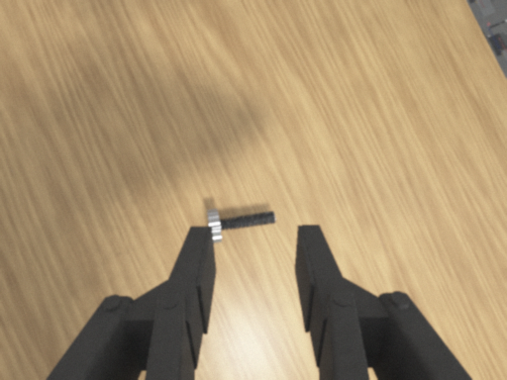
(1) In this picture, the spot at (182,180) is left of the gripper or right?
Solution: left
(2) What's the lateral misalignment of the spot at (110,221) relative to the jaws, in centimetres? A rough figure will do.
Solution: 12cm to the left
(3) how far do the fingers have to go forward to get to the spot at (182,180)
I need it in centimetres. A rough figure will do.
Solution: ~14cm
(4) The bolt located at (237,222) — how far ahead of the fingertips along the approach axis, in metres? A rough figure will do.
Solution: ~0.11m
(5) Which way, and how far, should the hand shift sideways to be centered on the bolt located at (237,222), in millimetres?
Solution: 14mm to the left
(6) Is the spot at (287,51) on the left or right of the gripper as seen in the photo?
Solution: right
